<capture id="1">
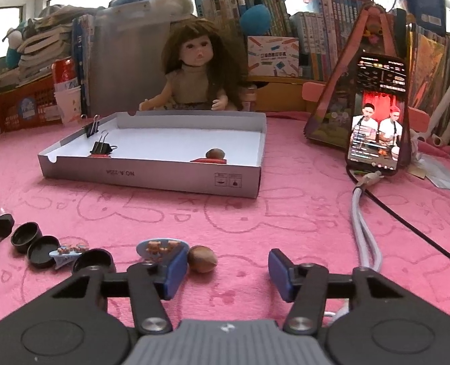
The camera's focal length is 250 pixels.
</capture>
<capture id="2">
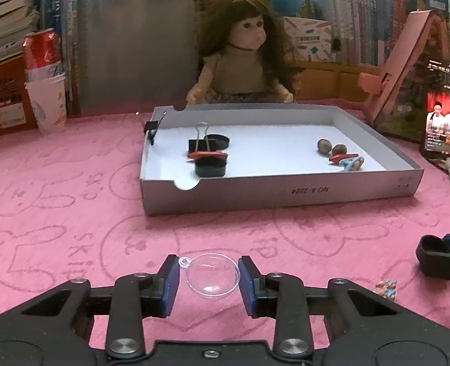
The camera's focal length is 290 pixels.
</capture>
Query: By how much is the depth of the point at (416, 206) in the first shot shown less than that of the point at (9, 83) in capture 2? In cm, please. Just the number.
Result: 17.6
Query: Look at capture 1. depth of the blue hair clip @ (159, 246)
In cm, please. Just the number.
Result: 14.2
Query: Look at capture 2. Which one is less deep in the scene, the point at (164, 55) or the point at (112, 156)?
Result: point at (112, 156)
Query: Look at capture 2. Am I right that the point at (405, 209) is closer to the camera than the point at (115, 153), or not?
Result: Yes.
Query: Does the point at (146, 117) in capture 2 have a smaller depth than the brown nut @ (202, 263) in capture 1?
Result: No.
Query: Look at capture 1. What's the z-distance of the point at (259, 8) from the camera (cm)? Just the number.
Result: 46.8
